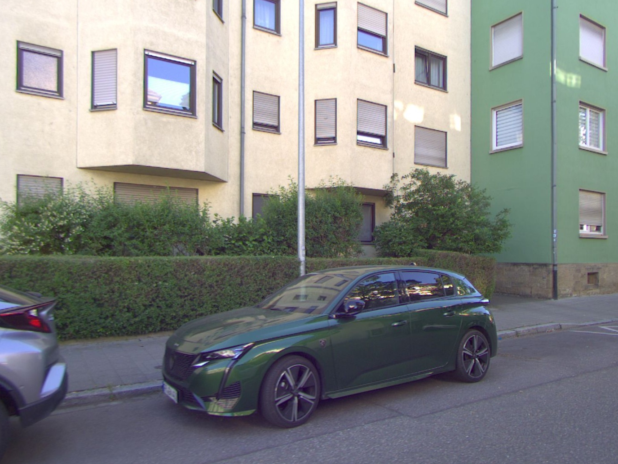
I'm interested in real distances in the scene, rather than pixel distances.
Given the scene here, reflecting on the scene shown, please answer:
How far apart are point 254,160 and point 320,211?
2648 mm

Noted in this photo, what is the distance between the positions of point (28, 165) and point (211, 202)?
416 cm

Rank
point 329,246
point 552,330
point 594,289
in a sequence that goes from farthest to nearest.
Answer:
point 594,289
point 329,246
point 552,330

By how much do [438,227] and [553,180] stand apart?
5623mm

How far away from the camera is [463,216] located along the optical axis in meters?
12.1

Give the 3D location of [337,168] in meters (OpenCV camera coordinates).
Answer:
(0.78, -1.75, 12.83)

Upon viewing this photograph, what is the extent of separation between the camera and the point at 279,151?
12.7 metres

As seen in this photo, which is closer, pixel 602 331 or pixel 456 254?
pixel 602 331

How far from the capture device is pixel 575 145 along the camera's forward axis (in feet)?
52.3

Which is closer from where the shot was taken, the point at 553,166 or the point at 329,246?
the point at 329,246

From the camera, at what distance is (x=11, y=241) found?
24.8ft

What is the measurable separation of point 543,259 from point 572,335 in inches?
258

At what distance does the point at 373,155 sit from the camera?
13304 millimetres

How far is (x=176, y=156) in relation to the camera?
32.8 ft

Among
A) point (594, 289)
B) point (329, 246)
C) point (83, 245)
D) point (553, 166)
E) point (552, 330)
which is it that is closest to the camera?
point (83, 245)

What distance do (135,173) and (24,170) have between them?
7.54ft

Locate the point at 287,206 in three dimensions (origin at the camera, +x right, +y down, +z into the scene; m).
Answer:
(-0.51, -0.58, 10.44)

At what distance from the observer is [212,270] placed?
26.4 ft

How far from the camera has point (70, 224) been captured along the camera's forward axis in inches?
327

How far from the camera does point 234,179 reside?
38.9 feet

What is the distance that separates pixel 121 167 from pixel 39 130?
177 cm

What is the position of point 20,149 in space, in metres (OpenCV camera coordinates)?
(-6.07, -1.66, 9.10)

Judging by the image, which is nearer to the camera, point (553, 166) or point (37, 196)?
point (37, 196)
